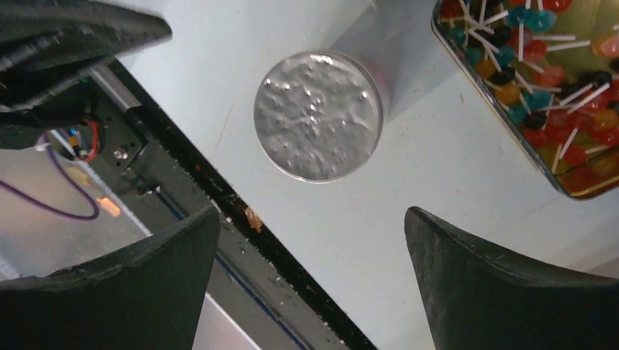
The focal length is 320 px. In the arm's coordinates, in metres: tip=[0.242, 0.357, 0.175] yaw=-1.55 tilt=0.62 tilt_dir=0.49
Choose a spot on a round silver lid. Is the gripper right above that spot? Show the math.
Round silver lid: pixel (317, 109)
Going straight down, the gripper lands at: (341, 172)
Offset right in the picture ≈ -0.016 m
Offset up in the picture ≈ 0.039 m
Picture right, in the arm's axes = (cos(yaw), sin(yaw)) = (cos(-1.55), sin(-1.55)) = (0.021, -1.000)
Picture up, in the arm's axes = (-sin(yaw), cos(yaw)) = (1.000, 0.021)
Move = offset right × picture right + offset up × picture up = -0.016 × (0.021, -1.000) + 0.039 × (1.000, 0.021) = (0.039, 0.017) m
Target = tip + move = (0.242, 0.357) + (0.039, 0.017) = (0.281, 0.374) m
Distance to move = √(0.039² + 0.017²) = 0.043 m
Lined up (within 0.02 m)? 0.043 ≥ 0.02, so no
